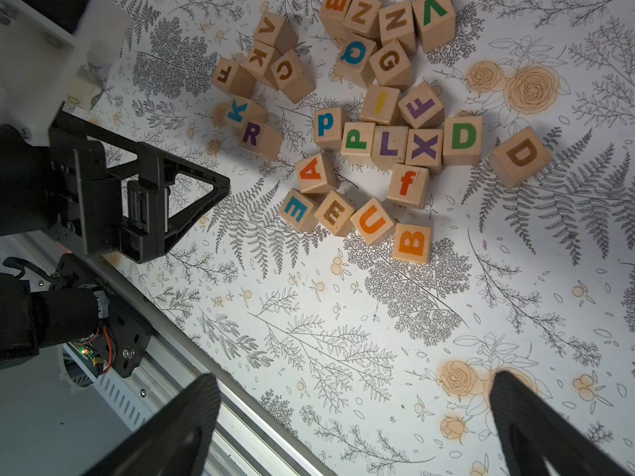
Q: Should the gripper translate right or left in the image frame to increase separation from the flowery cloth at (581, 282)?
A: left
Q: Down or up in the image: which way moves the gripper away from the plain block at (235, 82)?
A: down
Q: Toward the pale wooden block at (412, 238): must the plain block at (235, 82) shift left or right in the frame?
A: right
